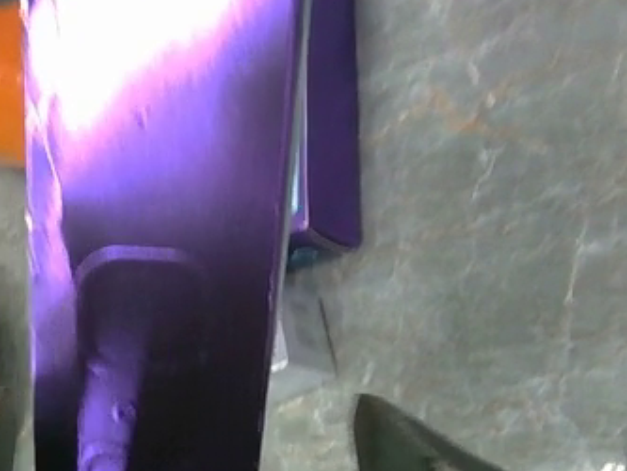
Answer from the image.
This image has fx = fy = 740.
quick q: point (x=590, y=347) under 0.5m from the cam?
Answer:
Yes
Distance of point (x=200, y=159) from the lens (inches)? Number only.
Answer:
4.2
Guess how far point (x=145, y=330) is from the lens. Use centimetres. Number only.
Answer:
11.0
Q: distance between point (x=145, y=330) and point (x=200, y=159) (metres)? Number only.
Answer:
0.027
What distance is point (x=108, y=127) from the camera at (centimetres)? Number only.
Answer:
10.5
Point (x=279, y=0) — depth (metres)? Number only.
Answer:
0.104
